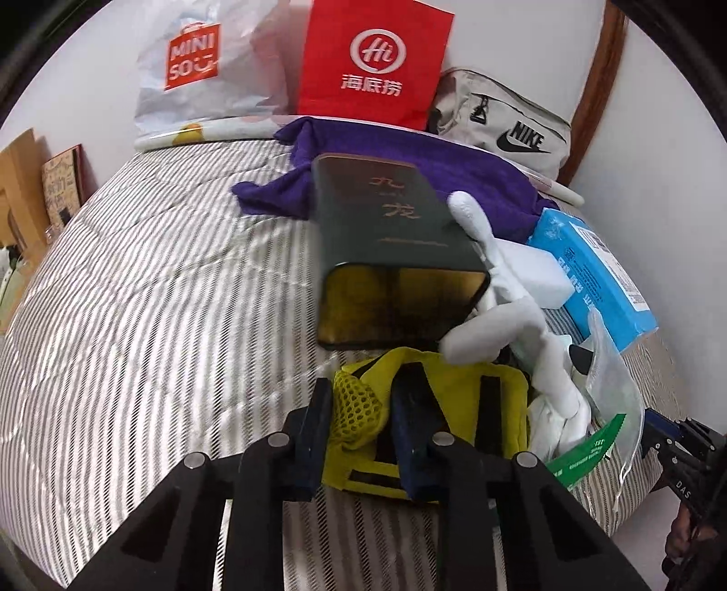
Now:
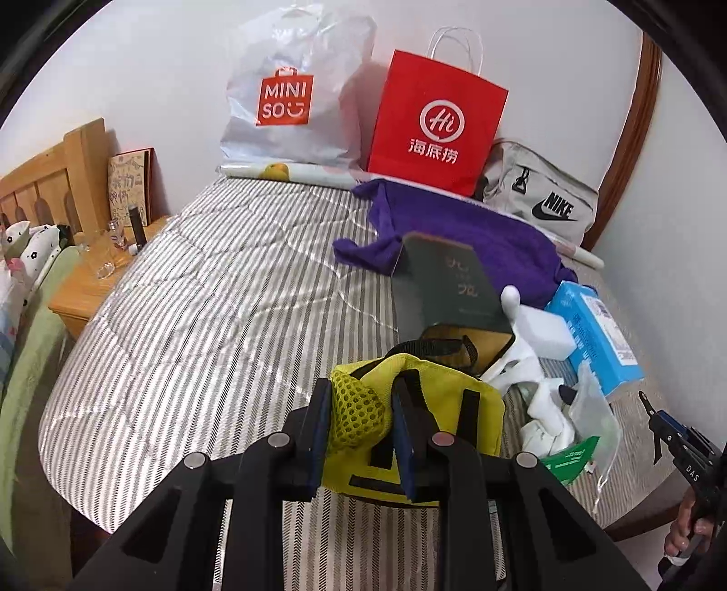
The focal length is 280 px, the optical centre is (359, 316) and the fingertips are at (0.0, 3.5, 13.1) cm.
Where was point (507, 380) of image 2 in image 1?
[493, 336]
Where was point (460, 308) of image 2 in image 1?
[391, 237]
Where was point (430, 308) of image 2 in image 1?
[340, 242]
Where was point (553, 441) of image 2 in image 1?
[563, 423]
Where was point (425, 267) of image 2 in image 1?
[334, 190]
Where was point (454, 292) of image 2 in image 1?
[379, 216]
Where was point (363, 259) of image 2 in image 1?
[269, 203]
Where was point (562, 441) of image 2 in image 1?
[579, 424]
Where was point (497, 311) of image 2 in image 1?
[454, 238]
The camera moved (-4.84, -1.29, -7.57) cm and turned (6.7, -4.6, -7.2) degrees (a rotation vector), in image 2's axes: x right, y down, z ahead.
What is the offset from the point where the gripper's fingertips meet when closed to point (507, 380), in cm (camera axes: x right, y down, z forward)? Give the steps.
Match in image 1: (493, 336)
Lens distortion: too large to triangulate
Depth ≈ 18.6 cm
Right of the camera ≈ 11.2 cm
Down from the camera ≈ 4.9 cm
From the fingertips = (right, down, depth) - fingertips = (11.2, 4.9, 18.6) - (0.0, 3.5, 13.1) = (11.2, 1.4, 5.5) cm
Between the fingers? no
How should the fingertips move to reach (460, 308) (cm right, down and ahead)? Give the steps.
Match in image 1: (391, 237)
Lens distortion: too large to triangulate
Depth ≈ 19.3 cm
Right of the camera ≈ 7.3 cm
Down from the camera ≈ -0.5 cm
From the fingertips = (right, down, depth) - fingertips = (7.3, -0.5, 19.3) - (0.0, 3.5, 13.1) = (7.3, -4.0, 6.2) cm
Between the fingers? no
